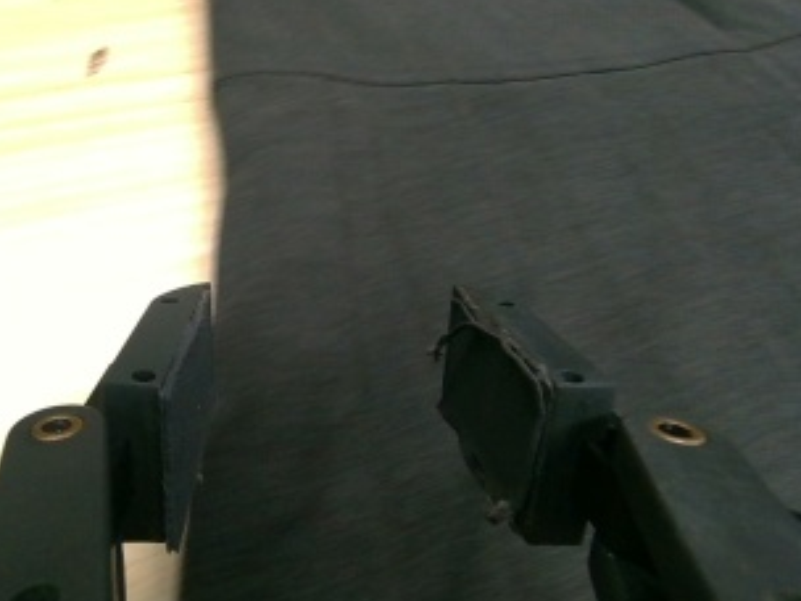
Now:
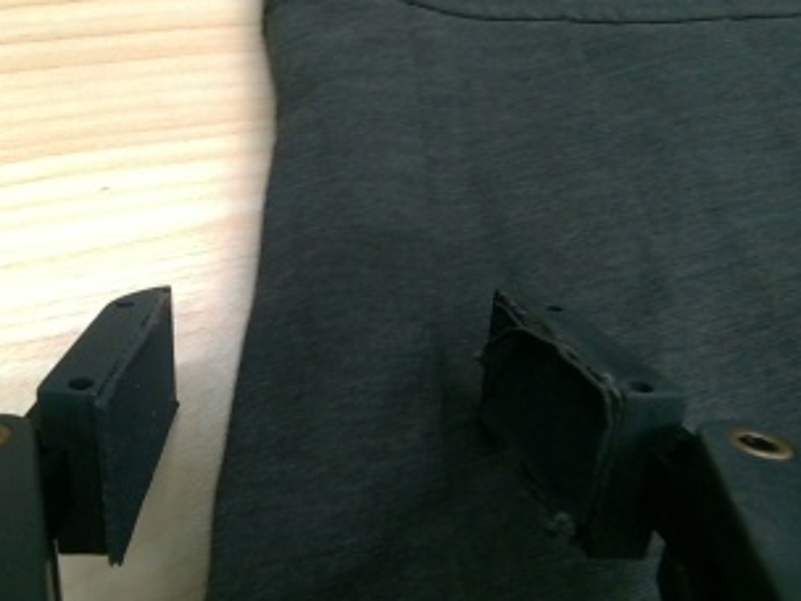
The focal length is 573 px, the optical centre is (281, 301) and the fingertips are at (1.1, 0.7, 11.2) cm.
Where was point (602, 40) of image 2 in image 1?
[484, 97]
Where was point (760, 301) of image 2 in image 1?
[612, 296]
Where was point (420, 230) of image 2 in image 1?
[340, 258]
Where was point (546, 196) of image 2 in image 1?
[442, 225]
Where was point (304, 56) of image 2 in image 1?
[242, 128]
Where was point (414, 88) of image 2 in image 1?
[332, 147]
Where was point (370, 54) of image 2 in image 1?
[295, 123]
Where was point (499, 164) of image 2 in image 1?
[404, 202]
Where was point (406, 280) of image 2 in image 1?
[329, 298]
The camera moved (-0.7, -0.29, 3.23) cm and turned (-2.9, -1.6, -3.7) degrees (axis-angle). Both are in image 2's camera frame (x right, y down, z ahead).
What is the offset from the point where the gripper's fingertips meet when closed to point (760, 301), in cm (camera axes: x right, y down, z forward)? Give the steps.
Same point in image 1: (612, 296)
Lens distortion: small
With the camera's turn undone = (612, 296) rotated by (2.9, 1.6, 3.7) degrees = (635, 289)
Disparity in x = 635 - 760 = -125 px
Pixels from centre = 635 - 281 = 354 px
Depth = (focal length · move right - pixels from centre · move ahead) / disparity = (573 · (-0.7) - 354 · 3.23) / (-125) = (-401.1 - 1143.42) / (-125) = -1544.52 / (-125) = 12.4 cm
Right of the camera = (x - centre x) · depth / focal length = (760 - 281) · 12.4 / 573 = 10.4 cm
Down from the camera = (y - centre y) · depth / focal length = (301 - 301) · 12.4 / 573 = 0.0 cm
From the fingertips = (right, down, depth) - fingertips = (10.4, 0.0, 12.4) - (1.1, 0.7, 11.2) = (9.3, -0.7, 1.2) cm
Between the fingers? no
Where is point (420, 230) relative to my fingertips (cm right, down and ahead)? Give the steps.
Same point in image 1: (340, 258)
Lens distortion: small
With the camera's turn undone = (340, 258) rotated by (2.9, 1.6, 3.7) degrees = (360, 233)
Disparity in x = 360 - 420 = -60 px
Pixels from centre = 360 - 281 = 79 px
Depth = (focal length · move right - pixels from centre · move ahead) / disparity = (573 · (-0.7) - 79 · 3.23) / (-60) = (-401.1 - 255.17) / (-60) = -656.27 / (-60) = 10.9 cm
Right of the camera = (x - centre x) · depth / focal length = (420 - 281) · 10.9 / 573 = 2.6 cm
Down from the camera = (y - centre y) · depth / focal length = (230 - 301) · 10.9 / 573 = -1.4 cm
From the fingertips = (right, down, depth) - fingertips = (2.6, -1.4, 10.9) - (1.1, 0.7, 11.2) = (1.5, -2.1, -0.3) cm
Between the fingers? no
